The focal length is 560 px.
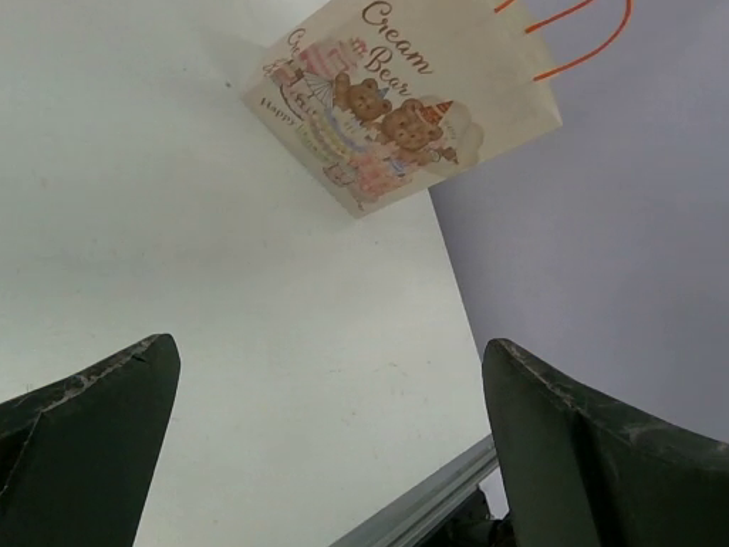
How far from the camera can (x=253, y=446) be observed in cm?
48.3

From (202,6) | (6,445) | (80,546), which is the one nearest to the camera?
(6,445)

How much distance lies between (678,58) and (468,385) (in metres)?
0.53

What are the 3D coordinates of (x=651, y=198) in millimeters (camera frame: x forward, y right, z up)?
(781, 397, 104)

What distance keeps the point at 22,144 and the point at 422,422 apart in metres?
0.52

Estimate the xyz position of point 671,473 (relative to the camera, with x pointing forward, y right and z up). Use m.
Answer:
(0.063, 0.035, -0.023)

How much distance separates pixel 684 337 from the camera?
0.77m

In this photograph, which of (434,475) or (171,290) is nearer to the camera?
(171,290)

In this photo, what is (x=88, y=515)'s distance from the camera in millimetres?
98

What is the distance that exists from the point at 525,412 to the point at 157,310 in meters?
0.39

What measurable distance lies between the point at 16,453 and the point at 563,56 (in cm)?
90.5

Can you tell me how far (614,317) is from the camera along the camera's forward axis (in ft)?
2.68

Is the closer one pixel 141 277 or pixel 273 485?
pixel 141 277

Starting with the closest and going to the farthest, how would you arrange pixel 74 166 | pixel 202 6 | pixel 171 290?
1. pixel 74 166
2. pixel 171 290
3. pixel 202 6

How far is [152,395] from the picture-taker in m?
0.13

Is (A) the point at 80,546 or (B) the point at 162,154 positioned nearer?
(A) the point at 80,546

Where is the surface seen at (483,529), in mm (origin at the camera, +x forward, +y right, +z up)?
(625, 135, -289)

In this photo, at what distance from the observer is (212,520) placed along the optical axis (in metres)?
0.43

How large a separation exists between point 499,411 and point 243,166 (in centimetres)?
49.6

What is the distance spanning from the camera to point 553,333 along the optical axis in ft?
2.84

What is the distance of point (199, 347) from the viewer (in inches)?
18.53

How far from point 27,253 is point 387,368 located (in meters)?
0.41

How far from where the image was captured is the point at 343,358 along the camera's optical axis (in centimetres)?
61.4
